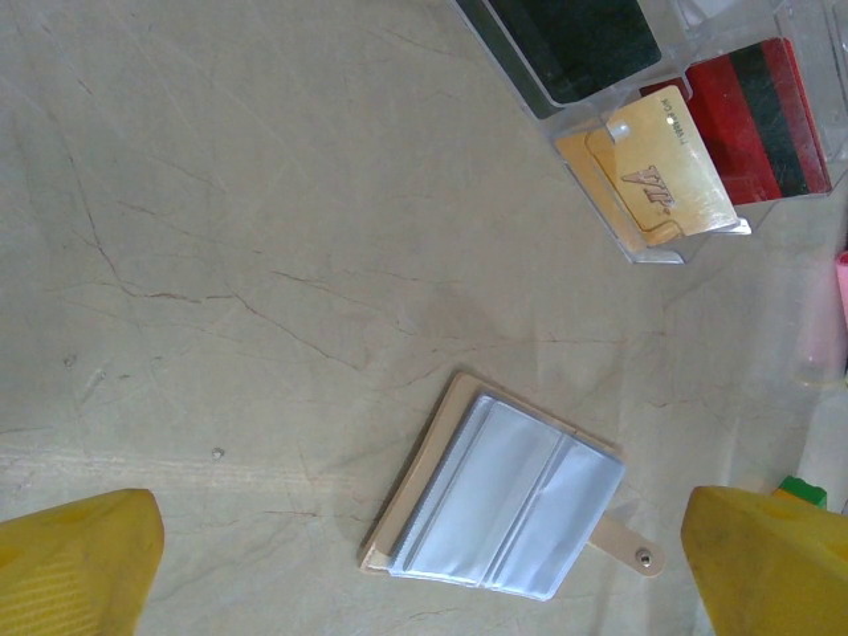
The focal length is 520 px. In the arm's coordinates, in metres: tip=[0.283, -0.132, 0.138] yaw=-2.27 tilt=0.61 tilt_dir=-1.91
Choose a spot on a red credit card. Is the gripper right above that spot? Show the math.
Red credit card: pixel (749, 109)
Going straight down, the gripper lands at: (240, 349)
Gap right in the image ~ 0.194 m
Gap up in the image ~ 0.088 m
Image right, in the arm's axes = (cos(yaw), sin(yaw)) = (cos(-2.27), sin(-2.27)) = (-0.644, -0.765)
Image up, in the arm's axes = (-sin(yaw), cos(yaw)) = (0.765, -0.644)
Move = gap right * image right + gap up * image up = 0.194 * (-0.644, -0.765) + 0.088 * (0.765, -0.644) = (-0.058, -0.205) m
New position = tip + move = (0.283, -0.132) + (-0.058, -0.205) = (0.225, -0.337) m
Distance to move = sqrt((-0.058)**2 + (-0.205)**2) = 0.213 m
Lined up (within 0.02 m)? 0.213 >= 0.02, so no
